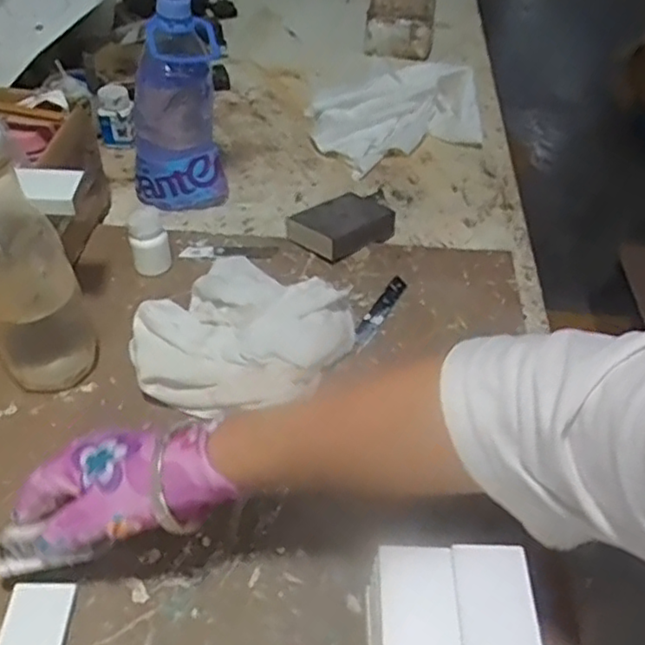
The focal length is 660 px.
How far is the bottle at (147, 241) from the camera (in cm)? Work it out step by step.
Edges: (140, 206), (155, 276)
Real size: about 7.0 cm
Size in pixels = sqrt((155 - 140)^2 + (276 - 206)^2) = 72 px
Distance from the camera = focal length * real size / size in pixels = 660 * 7.0 / 72 = 64.2 cm
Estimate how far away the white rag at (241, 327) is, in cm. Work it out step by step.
Edges: (129, 341), (354, 341)
Real size: about 20.0 cm
Size in pixels = 354 - 129 = 225 px
Distance from the camera = focal length * real size / size in pixels = 660 * 20.0 / 225 = 58.7 cm
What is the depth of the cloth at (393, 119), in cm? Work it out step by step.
Edges: (311, 140), (476, 96)
Real size: about 21.9 cm
Size in pixels = sqrt((476 - 311)^2 + (140 - 96)^2) = 171 px
Distance from the camera = focal length * real size / size in pixels = 660 * 21.9 / 171 = 84.5 cm
